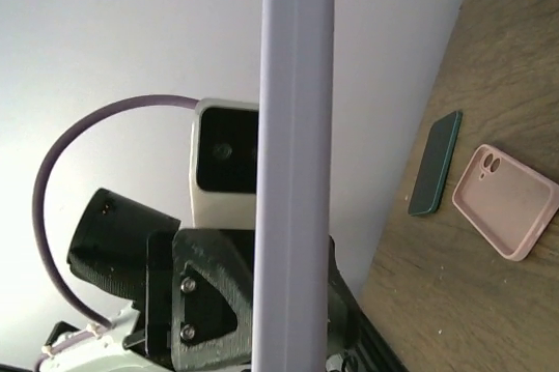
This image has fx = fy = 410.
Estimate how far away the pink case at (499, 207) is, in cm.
39.0
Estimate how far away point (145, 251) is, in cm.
26.0
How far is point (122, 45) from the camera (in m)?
0.65
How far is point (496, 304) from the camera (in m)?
0.38
